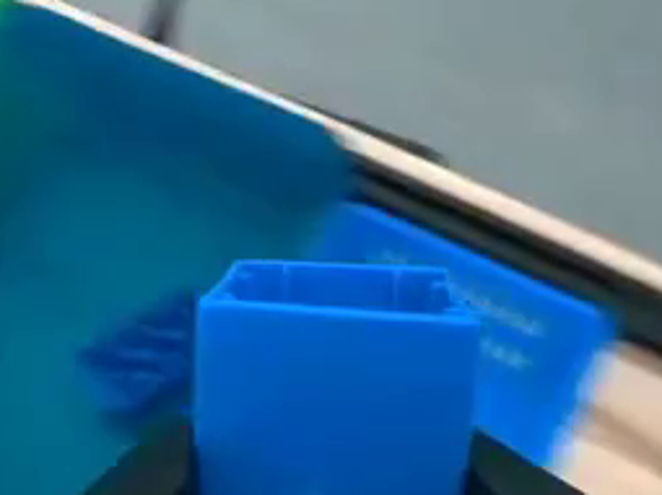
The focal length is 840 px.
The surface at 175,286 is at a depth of 388mm.
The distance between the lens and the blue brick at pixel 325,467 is 93mm.
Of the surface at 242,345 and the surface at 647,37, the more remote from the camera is the surface at 647,37.
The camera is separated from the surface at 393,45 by 1671mm.
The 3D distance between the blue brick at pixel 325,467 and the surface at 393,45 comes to 1633mm.
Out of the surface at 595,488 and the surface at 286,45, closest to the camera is the surface at 595,488.
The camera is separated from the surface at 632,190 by 1503mm.
